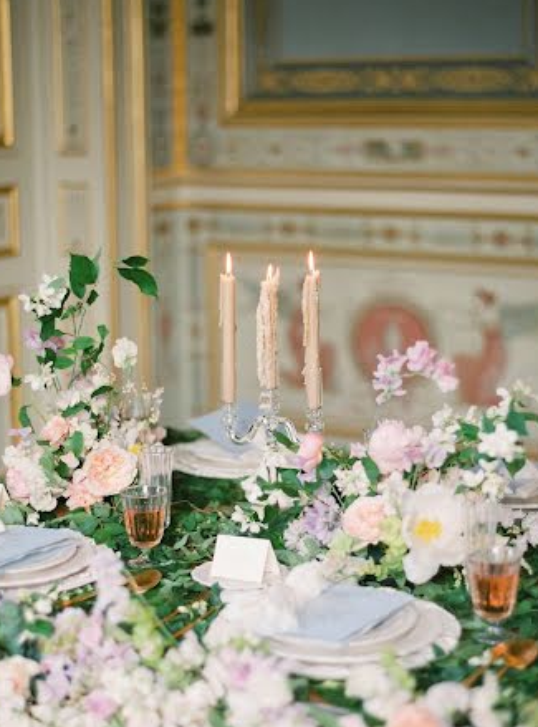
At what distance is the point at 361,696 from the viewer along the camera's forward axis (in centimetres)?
150

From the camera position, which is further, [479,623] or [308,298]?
[308,298]

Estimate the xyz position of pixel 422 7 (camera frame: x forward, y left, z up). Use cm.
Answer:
(463, -50, 116)

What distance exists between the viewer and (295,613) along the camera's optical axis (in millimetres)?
1736

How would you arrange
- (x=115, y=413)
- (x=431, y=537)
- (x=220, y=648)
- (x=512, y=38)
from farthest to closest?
(x=512, y=38)
(x=115, y=413)
(x=431, y=537)
(x=220, y=648)

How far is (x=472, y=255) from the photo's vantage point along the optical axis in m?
4.60

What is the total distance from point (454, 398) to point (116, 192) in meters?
1.31

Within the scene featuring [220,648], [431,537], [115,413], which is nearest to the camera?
[220,648]

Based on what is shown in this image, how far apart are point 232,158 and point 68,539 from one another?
3.11 m

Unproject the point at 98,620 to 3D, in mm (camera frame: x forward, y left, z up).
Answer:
(1635, 196, -296)

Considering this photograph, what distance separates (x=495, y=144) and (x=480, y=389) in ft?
2.62

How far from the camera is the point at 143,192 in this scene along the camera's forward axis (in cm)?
477

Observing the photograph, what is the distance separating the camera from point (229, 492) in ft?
8.05

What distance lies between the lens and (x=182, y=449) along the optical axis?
2.71 m

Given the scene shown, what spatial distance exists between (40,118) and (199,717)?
3507 millimetres

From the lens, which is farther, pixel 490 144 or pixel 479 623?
pixel 490 144

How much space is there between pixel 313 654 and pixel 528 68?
3.18 metres

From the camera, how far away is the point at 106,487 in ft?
7.21

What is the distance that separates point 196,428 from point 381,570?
0.90m

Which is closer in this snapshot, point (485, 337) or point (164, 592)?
point (164, 592)

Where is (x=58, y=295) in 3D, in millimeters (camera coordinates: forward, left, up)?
(2305, 340, 110)

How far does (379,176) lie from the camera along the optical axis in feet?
15.6

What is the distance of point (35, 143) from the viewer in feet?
15.6
